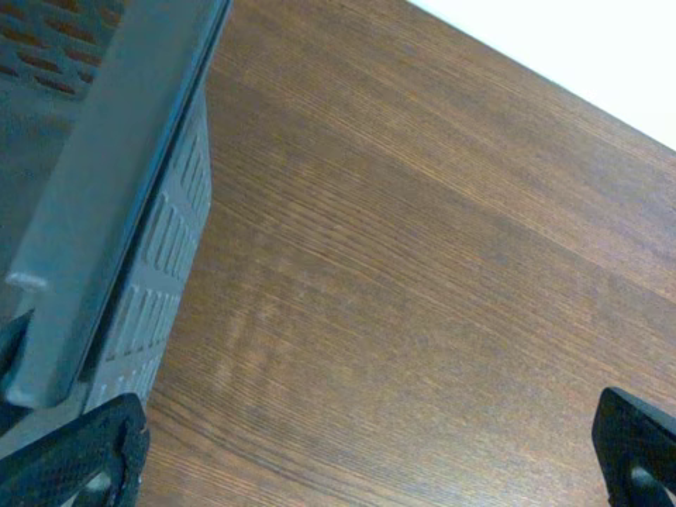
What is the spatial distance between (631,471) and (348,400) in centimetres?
29.9

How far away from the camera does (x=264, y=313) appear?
364 millimetres

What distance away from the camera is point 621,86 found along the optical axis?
0.400m

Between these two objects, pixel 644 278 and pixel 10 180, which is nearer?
pixel 10 180

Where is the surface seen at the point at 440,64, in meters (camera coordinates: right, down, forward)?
(0.095, -0.175, 0.416)

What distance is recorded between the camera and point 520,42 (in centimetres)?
41.3

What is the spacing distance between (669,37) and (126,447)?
0.441 meters

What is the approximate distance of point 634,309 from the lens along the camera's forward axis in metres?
0.402

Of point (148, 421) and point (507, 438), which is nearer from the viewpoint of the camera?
point (148, 421)

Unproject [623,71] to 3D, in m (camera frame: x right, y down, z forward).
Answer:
(0.254, -0.163, 0.385)

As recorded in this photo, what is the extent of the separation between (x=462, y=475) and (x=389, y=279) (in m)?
0.170

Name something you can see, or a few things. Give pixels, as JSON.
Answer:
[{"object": "basket", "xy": [48, 168]}]

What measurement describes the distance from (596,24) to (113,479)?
43.7 cm

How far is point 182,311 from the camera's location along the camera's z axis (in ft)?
1.170

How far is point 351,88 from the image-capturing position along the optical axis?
0.403 metres

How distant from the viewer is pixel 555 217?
40.6cm

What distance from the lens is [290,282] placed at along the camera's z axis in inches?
14.59

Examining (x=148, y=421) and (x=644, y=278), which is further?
(x=644, y=278)
